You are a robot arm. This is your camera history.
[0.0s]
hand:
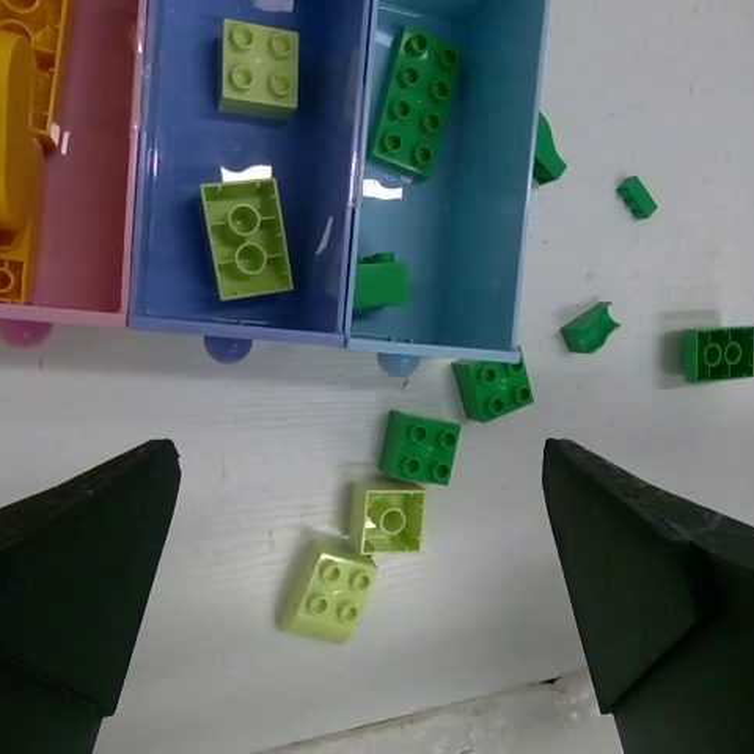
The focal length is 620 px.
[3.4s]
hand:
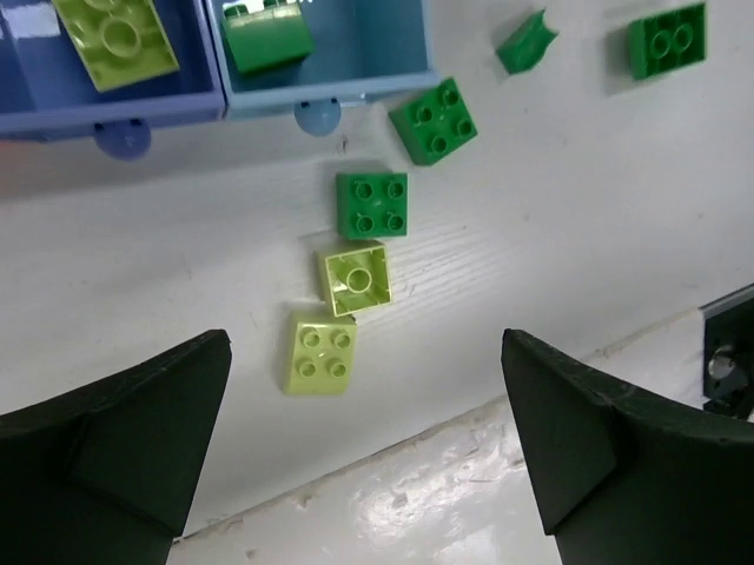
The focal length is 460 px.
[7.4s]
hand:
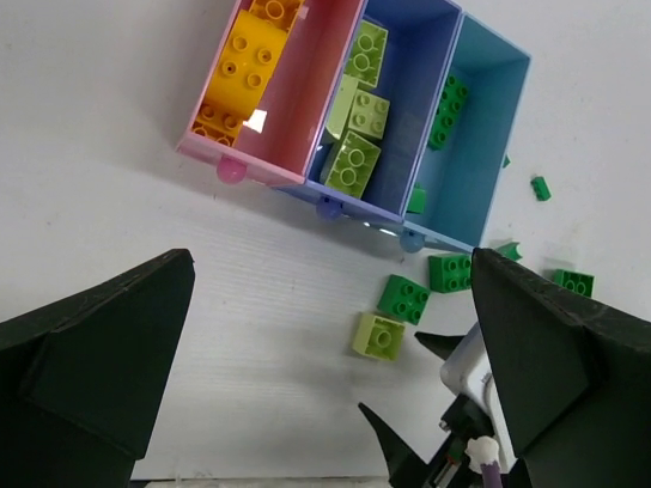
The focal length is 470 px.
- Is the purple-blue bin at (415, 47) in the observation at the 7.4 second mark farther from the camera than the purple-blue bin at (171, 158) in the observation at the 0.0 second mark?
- Yes
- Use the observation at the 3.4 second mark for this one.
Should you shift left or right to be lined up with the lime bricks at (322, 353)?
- Left
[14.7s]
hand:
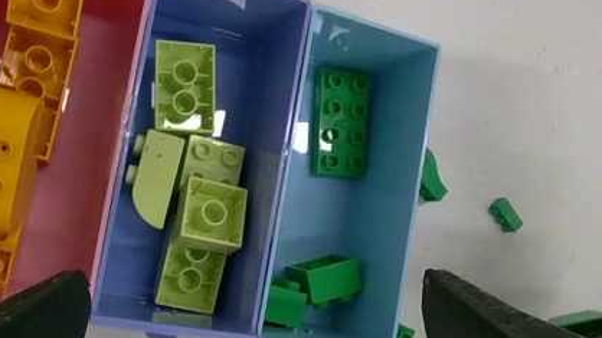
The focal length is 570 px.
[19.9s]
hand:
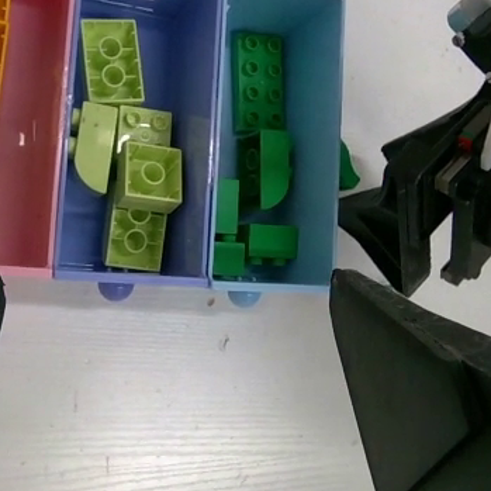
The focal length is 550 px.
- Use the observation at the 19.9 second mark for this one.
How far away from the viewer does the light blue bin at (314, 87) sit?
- 32.7 cm
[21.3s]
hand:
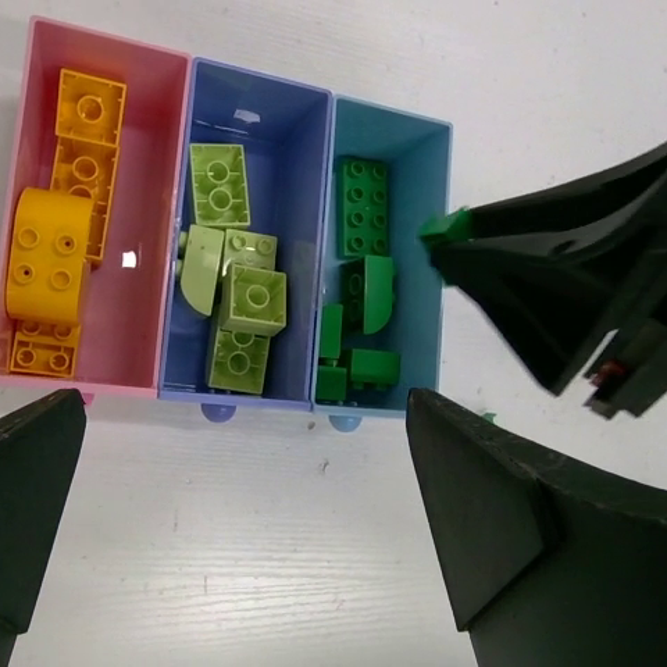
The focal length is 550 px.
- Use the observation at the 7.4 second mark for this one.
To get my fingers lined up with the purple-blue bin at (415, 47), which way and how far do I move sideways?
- 6.3 cm right
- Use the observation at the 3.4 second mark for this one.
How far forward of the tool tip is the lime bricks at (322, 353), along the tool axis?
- 4.2 cm
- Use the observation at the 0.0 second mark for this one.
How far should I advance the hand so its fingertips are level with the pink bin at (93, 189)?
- 14.3 cm
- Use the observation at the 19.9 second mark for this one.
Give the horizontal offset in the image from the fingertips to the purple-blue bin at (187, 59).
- 0.9 cm right
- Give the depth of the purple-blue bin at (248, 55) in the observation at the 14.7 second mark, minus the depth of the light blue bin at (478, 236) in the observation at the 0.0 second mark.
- 4.9 cm
